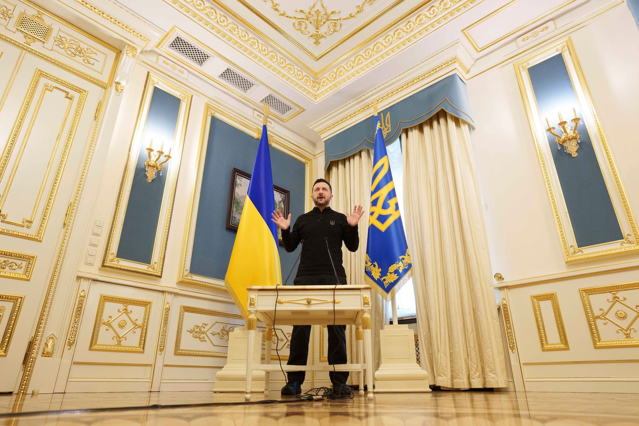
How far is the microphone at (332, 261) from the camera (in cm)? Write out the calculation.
Opposite edges: (326, 238), (337, 284)
Actual size across the line of sight ≈ 33.9 cm
Apparent size = √((337 - 326)² + (284 - 238)²) = 47 px
Focal length ≈ 380 px
Depth = focal length × actual size / apparent size = 380 × 33.9 / 47 = 274.1 cm
